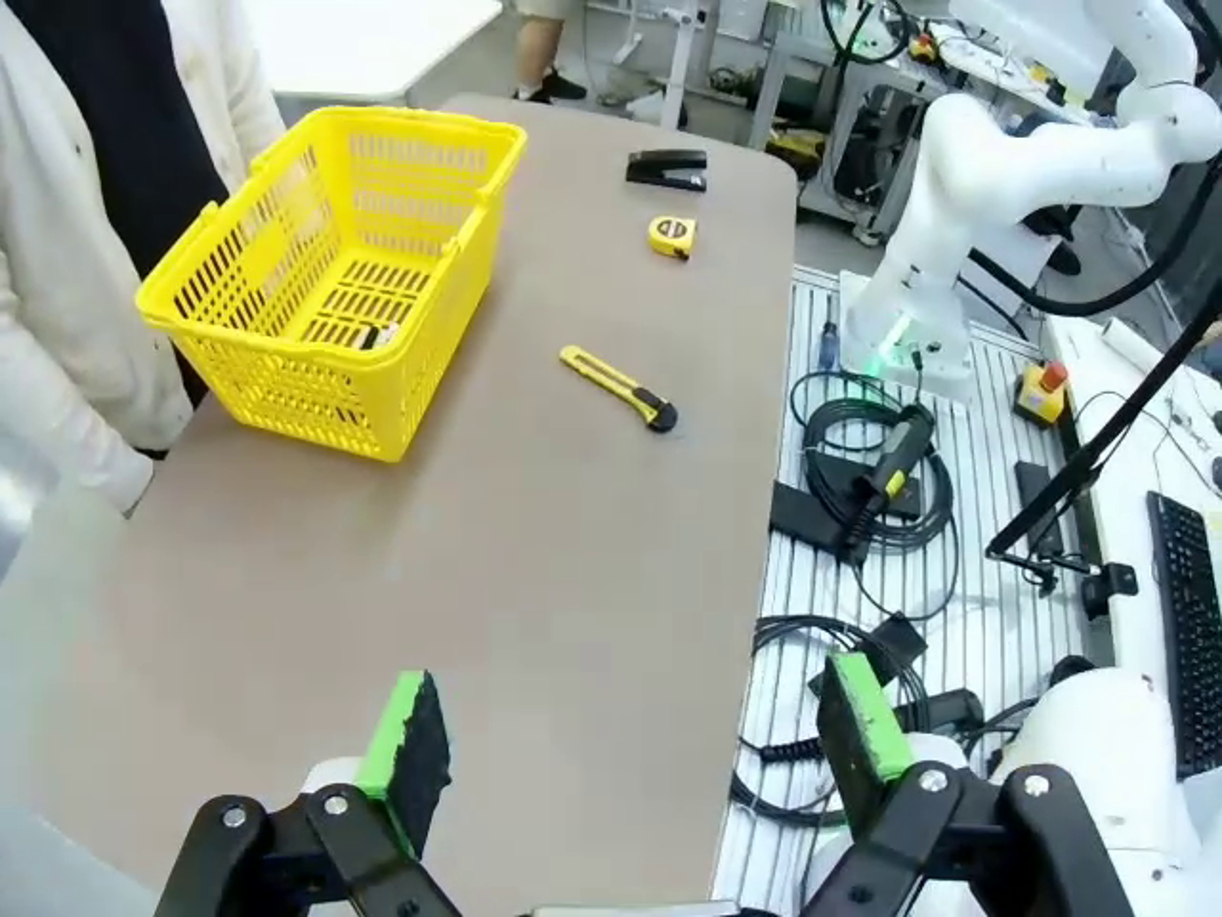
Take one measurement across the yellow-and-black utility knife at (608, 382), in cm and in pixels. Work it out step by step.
True span ≈ 14.3 cm
Edge pixels: (562, 353), (675, 425)
Span in pixels = √((675 − 562)² + (425 − 353)²) = 134 px
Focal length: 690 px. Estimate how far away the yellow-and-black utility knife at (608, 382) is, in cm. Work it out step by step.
Distance from the camera = focal length × true span ÷ span in pixels = 690 × 14.3 ÷ 134 = 73.6 cm
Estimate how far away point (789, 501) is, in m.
0.82
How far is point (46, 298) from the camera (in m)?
0.48
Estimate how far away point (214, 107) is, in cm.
57.7
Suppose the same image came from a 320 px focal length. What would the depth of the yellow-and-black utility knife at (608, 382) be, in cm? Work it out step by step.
Distance from the camera = focal length × true span ÷ span in pixels = 320 × 14.3 ÷ 134 = 34.1 cm
